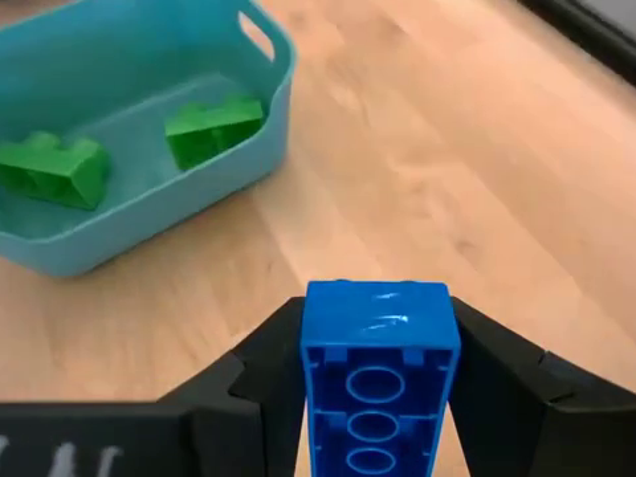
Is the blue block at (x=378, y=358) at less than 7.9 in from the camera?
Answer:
Yes.
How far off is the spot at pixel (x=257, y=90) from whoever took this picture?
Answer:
Approximately 12.3 in.
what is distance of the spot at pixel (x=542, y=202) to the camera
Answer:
Approximately 10.7 in.
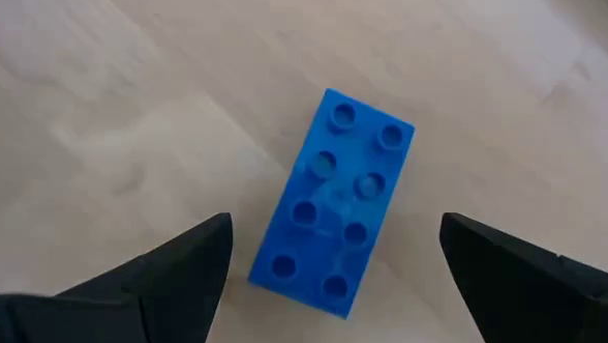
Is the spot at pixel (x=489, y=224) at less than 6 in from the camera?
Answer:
Yes.
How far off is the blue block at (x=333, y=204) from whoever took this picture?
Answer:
Approximately 4.0 in.
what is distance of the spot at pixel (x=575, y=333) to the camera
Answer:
Approximately 2.4 in.
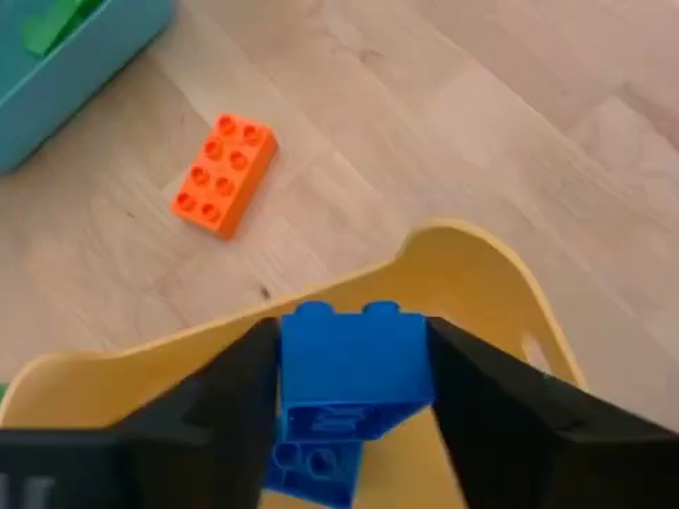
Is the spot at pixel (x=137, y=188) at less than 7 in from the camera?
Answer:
No.
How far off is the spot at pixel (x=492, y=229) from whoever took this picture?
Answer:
Approximately 9.4 in.
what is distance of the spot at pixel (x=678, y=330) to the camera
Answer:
Approximately 8.6 in.
